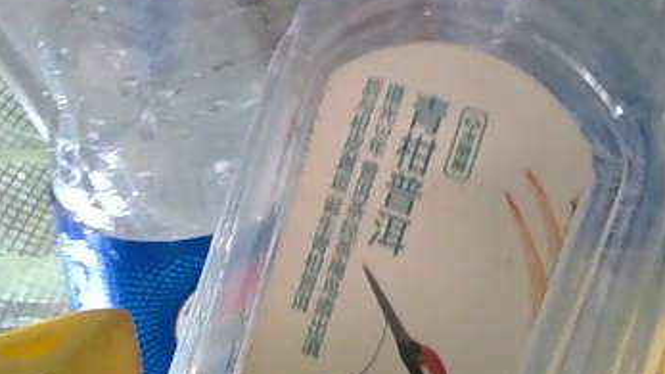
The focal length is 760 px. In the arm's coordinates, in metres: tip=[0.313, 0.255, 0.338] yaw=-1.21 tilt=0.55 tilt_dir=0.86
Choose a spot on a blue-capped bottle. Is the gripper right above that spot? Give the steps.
Blue-capped bottle: pixel (154, 4)
Spot straight below the gripper: (399, 347)
Error right in the picture ≈ -0.047 m
Error up in the picture ≈ 0.046 m
Picture right, in the arm's axes = (cos(yaw), sin(yaw)) = (cos(-1.21), sin(-1.21)) = (0.353, -0.936)
Picture up, in the arm's axes = (-sin(yaw), cos(yaw)) = (0.936, 0.353)
Move = error right * picture right + error up * picture up = -0.047 * (0.353, -0.936) + 0.046 * (0.936, 0.353) = (0.026, 0.060) m
Goal = tip + move = (0.313, 0.255) + (0.026, 0.060) = (0.339, 0.315) m
Distance to move = sqrt(0.026^2 + 0.060^2) = 0.065 m
Lined up (within 0.02 m)? 0.065 >= 0.02, so no
